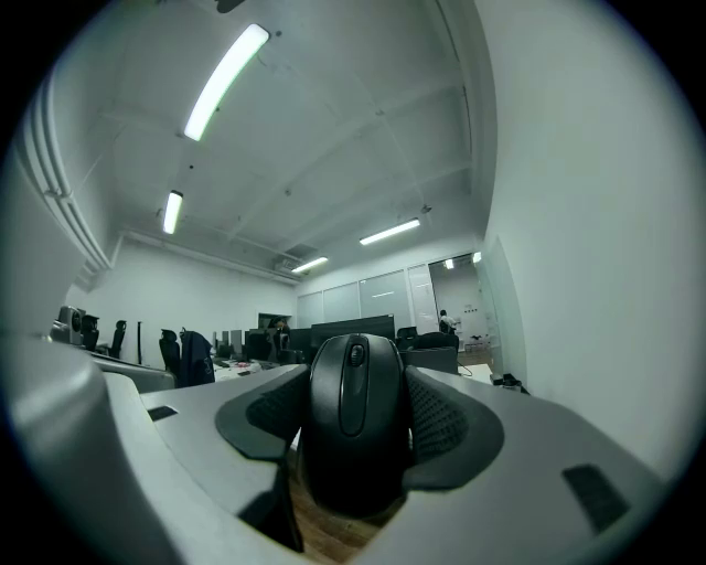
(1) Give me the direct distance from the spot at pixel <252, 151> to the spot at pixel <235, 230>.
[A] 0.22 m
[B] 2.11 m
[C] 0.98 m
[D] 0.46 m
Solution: B
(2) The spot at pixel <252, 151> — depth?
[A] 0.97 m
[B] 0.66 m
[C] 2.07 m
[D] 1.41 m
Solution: C
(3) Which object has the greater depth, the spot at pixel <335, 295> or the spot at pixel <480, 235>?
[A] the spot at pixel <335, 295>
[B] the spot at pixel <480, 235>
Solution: A
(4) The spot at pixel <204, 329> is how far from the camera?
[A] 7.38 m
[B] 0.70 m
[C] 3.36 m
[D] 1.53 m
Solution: C
